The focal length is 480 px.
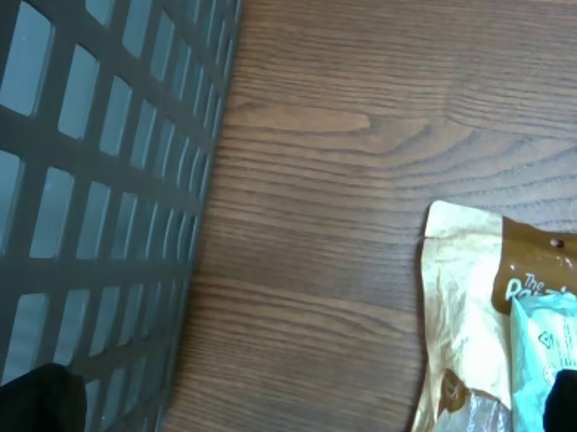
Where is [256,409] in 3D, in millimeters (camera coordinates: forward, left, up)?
(310, 21, -126)

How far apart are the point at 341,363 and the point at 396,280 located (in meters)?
0.06

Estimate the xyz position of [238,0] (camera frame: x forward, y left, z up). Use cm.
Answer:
(30.2, 3.1, 13.4)

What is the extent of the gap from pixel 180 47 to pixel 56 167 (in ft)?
0.32

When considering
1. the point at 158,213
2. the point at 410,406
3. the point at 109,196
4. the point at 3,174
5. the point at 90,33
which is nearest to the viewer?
the point at 3,174

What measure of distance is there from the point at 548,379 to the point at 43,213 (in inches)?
9.15

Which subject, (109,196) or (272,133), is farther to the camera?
(272,133)

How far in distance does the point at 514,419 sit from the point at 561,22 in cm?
24.4

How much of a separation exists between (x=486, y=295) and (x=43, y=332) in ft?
0.72

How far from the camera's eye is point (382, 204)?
30.9 centimetres

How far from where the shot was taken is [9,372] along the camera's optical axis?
12.9cm

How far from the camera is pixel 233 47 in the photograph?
31.9cm

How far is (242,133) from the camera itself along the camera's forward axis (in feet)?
1.09

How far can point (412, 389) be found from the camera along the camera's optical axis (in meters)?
0.29

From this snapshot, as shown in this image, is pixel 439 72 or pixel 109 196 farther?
pixel 439 72

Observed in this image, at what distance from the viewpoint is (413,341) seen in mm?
296

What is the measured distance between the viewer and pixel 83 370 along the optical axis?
17.1 cm

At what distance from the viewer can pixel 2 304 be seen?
12.3 cm

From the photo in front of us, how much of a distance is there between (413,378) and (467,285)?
0.236 feet

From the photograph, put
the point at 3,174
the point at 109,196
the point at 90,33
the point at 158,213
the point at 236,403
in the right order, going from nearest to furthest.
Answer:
1. the point at 3,174
2. the point at 90,33
3. the point at 109,196
4. the point at 158,213
5. the point at 236,403

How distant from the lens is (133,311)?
0.690 ft

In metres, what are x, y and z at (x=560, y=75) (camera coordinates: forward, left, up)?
(0.297, -0.172, 0.089)

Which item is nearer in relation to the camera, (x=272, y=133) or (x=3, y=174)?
(x=3, y=174)
